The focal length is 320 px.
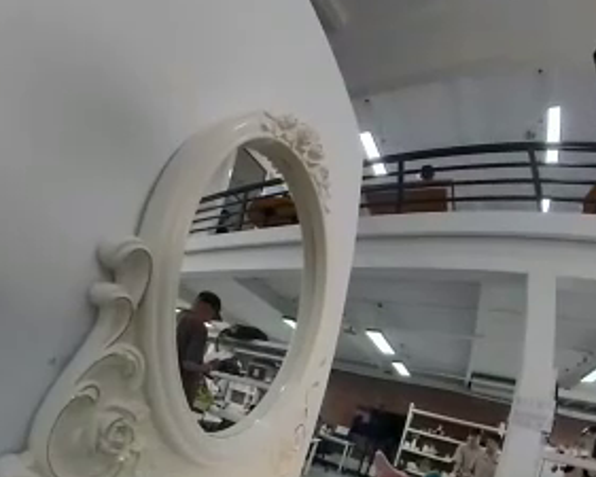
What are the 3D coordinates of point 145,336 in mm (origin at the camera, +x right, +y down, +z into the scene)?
(-177, 113, 341)

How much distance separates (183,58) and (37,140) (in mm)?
308

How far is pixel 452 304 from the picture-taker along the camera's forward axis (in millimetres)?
3867

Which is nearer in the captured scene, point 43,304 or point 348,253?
point 43,304

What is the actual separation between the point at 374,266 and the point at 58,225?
115.62 inches

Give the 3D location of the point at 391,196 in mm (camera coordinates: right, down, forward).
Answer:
(954, -441, 3590)

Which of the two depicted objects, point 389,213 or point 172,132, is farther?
point 389,213

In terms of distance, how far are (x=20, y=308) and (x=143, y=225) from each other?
192 millimetres

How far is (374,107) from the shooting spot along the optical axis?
5130mm

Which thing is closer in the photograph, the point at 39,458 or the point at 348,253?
the point at 39,458

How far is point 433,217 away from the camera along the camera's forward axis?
116.81 inches

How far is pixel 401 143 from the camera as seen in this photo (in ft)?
17.709

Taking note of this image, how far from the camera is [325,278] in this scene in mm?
818

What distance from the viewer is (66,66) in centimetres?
32.6

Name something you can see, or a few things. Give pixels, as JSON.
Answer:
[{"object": "oval mirror", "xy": [244, 302]}]

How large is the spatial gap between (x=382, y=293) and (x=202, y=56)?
12.603 ft

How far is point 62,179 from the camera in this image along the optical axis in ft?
1.015

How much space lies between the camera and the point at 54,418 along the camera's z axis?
8.83 inches
